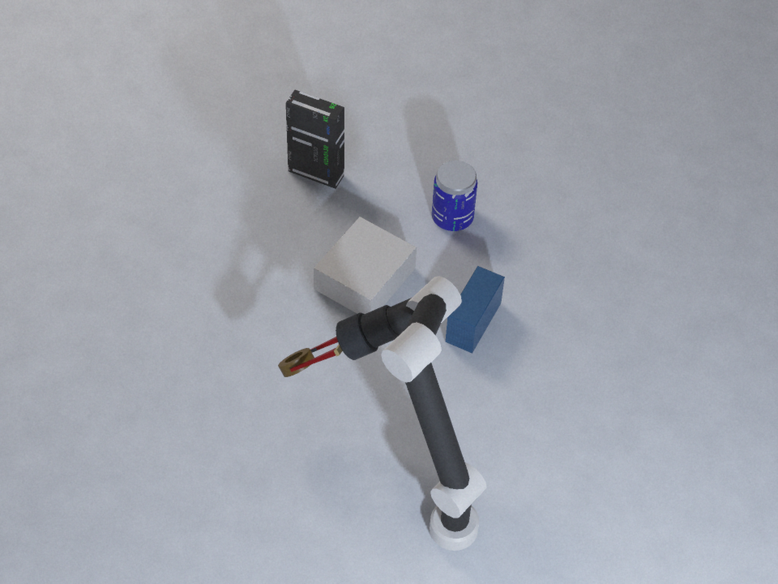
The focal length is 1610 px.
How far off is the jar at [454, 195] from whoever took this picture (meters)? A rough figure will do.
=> approximately 2.7 metres
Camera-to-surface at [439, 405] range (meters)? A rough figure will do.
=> approximately 2.3 metres
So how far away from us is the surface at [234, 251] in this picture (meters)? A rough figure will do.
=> approximately 2.8 metres
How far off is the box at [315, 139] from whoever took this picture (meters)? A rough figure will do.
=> approximately 2.8 metres
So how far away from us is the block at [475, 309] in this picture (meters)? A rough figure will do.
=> approximately 2.6 metres
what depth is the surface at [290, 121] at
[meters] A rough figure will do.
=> approximately 2.8 metres
